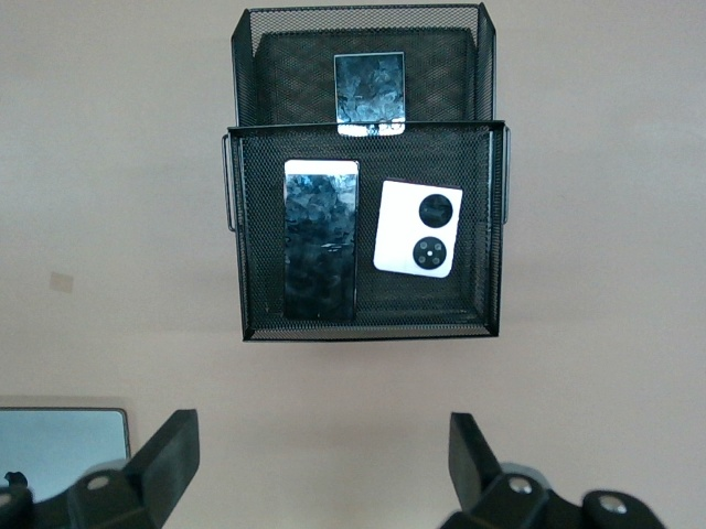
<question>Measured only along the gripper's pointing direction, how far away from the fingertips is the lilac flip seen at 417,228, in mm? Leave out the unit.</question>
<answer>247</answer>
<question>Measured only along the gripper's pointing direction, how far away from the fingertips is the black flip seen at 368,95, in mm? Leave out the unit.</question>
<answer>309</answer>
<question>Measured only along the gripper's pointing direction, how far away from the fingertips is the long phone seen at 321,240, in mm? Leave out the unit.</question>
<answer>263</answer>
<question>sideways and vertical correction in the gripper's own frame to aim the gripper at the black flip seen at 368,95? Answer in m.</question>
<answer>0.028 right, then 0.205 up</answer>
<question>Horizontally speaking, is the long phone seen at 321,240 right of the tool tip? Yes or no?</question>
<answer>No.</answer>
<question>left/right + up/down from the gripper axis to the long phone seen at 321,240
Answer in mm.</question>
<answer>20 left, then 55 up</answer>
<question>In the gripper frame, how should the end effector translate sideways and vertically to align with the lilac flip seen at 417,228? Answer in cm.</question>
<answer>7.1 right, then 6.7 up</answer>
